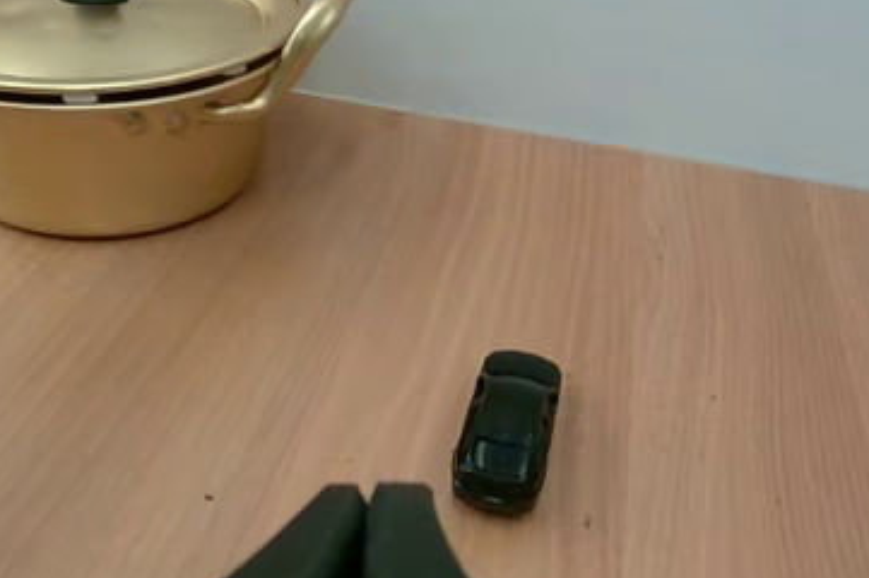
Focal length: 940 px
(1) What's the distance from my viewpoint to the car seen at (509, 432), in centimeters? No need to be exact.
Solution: 28
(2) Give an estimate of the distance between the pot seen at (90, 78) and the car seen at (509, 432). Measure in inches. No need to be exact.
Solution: 7
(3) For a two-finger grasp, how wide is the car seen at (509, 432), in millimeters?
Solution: 27
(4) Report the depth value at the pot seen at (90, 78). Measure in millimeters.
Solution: 322
